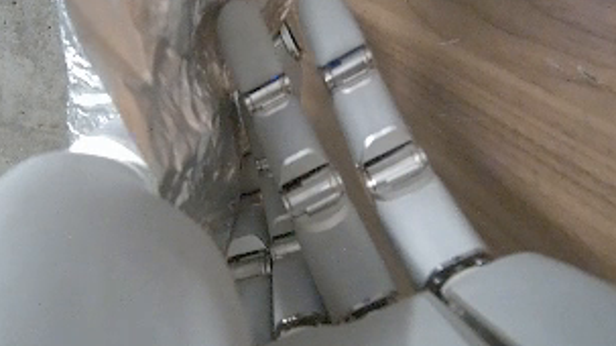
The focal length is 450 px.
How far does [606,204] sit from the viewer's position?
19.7cm

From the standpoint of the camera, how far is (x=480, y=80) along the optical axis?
261 mm

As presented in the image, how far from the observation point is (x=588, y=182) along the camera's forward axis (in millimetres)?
204

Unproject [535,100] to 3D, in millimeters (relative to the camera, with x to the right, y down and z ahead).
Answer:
(102, -29, 231)

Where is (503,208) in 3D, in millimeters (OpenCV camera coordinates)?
(92, 17, 236)

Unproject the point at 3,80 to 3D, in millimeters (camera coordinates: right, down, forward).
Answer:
(-509, -142, 699)

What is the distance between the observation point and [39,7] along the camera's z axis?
677 millimetres

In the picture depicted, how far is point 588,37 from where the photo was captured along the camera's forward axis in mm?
215

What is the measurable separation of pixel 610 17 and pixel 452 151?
86 mm

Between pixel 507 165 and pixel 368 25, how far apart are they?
6.45 inches

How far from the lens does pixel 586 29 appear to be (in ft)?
0.710

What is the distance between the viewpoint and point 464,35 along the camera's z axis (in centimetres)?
27.5

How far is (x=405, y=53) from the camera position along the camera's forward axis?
31.7 centimetres

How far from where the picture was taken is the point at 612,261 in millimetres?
191
